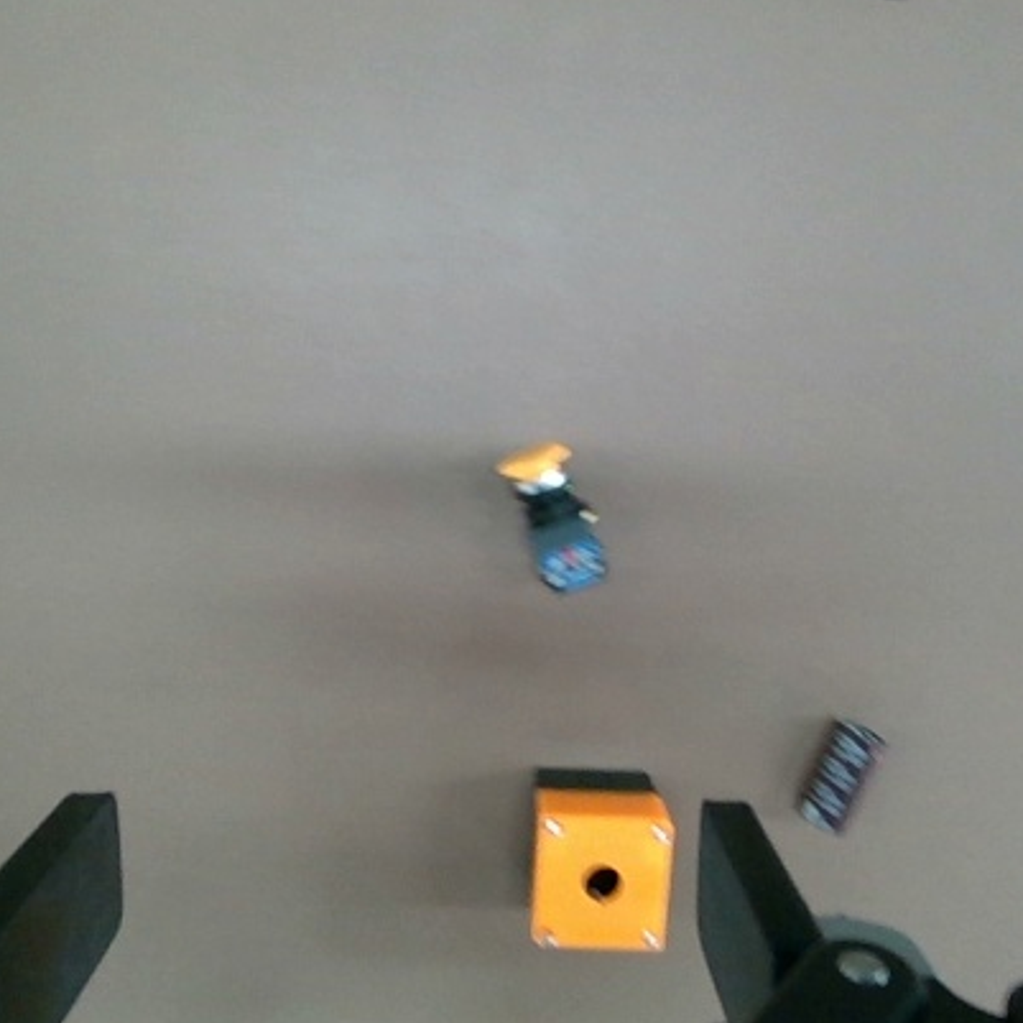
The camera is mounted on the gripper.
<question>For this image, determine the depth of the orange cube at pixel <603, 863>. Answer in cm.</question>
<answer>54.5 cm</answer>
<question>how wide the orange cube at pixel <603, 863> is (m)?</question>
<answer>0.078 m</answer>
